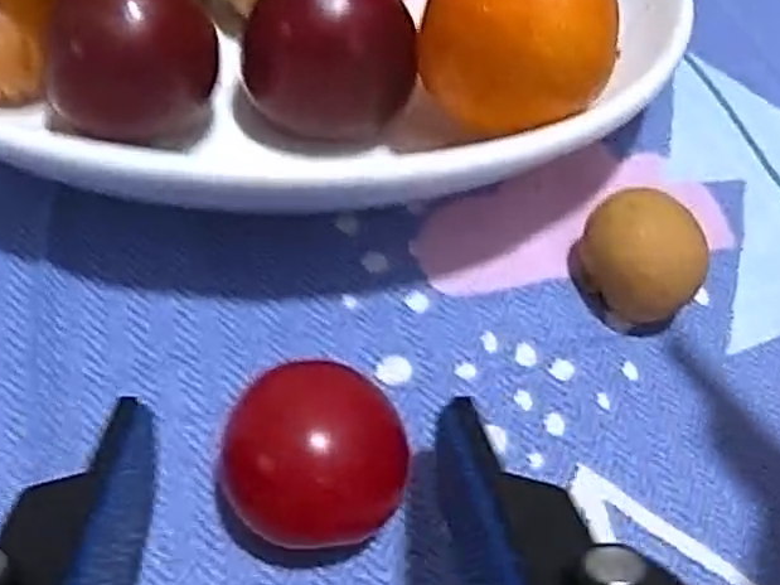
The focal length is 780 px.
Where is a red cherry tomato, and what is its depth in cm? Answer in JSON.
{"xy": [314, 446], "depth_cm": 11.1}
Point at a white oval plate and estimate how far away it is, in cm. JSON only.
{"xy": [237, 168], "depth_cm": 12.9}
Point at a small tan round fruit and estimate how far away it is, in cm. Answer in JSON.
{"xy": [643, 254], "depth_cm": 14.8}
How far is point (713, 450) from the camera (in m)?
0.14
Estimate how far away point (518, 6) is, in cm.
13.4
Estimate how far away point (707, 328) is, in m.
0.16
